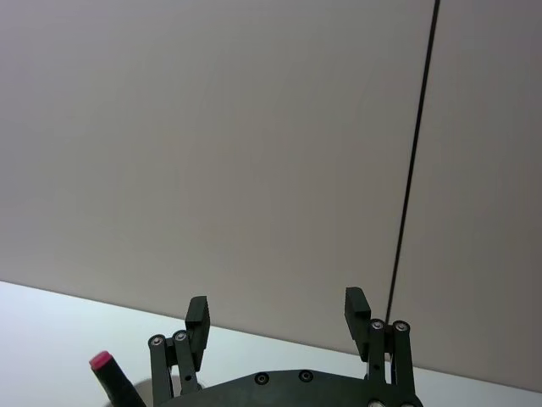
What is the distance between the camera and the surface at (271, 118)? approximately 34.6 cm
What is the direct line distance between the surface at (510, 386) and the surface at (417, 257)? approximately 19.4 cm
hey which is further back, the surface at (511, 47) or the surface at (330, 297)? the surface at (330, 297)
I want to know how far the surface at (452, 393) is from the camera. approximately 37.7 cm
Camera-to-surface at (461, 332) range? approximately 37.0 cm
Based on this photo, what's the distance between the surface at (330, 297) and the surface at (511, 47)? approximately 30.0 cm
